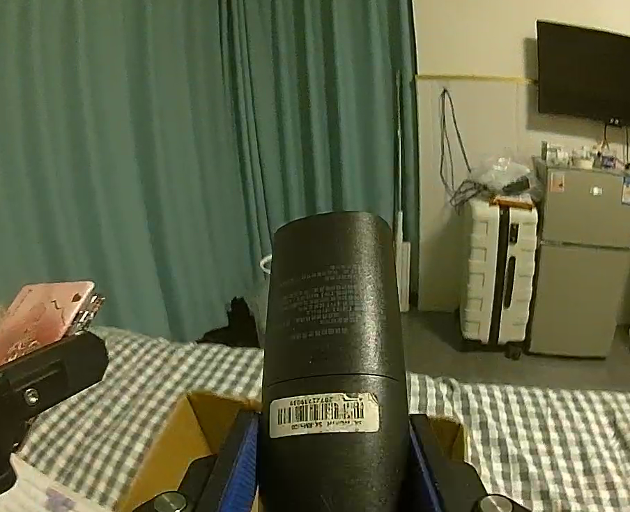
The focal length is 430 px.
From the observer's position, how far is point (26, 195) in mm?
1075

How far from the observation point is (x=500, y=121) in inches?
69.74

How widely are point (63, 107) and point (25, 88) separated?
16.2cm

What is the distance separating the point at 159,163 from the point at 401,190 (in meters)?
1.14

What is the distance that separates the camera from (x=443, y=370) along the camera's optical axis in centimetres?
164.8

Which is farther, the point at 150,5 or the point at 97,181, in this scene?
the point at 150,5

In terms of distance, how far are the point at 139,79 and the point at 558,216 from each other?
5.464 feet

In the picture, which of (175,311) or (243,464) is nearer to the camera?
(243,464)

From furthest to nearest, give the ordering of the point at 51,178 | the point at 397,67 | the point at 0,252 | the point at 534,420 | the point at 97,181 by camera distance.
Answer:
the point at 397,67 → the point at 97,181 → the point at 51,178 → the point at 0,252 → the point at 534,420

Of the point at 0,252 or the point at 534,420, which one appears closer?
the point at 534,420

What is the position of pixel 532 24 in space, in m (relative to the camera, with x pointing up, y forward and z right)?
(1.092, 1.573, 0.958)

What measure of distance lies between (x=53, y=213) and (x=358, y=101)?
4.816 ft

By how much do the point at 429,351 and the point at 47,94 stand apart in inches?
69.74

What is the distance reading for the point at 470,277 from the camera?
1613 mm

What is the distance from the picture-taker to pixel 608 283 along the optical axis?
145.2 cm

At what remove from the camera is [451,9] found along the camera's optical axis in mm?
1701

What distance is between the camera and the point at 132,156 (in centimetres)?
146.8

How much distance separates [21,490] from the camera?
0.33 meters

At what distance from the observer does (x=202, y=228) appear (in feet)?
6.35

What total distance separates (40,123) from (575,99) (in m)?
2.04

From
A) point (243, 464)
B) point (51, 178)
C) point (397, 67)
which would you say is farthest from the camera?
point (397, 67)

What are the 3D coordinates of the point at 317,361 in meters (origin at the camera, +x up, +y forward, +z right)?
(-0.026, 0.105, 0.001)

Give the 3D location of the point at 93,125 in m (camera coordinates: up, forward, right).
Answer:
(0.459, 1.270, -0.743)
